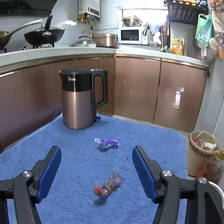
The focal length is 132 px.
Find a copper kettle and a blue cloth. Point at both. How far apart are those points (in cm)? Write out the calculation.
Copper kettle: pixel (80, 99), depth ≈ 51.3 cm
Blue cloth: pixel (77, 215), depth ≈ 22.3 cm
Gap in the image plane ≈ 28.0 cm
Depth gap = 51.3 - 22.3 = 29.0 cm
Total distance = √(gap in the image plane² + depth gap²) = √(28.0² + 29.0²) = 40.3 cm
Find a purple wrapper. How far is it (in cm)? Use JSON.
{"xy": [106, 143], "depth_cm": 43.0}
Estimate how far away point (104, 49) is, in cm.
97.9
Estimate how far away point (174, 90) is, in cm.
105.4
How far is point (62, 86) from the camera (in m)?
0.513
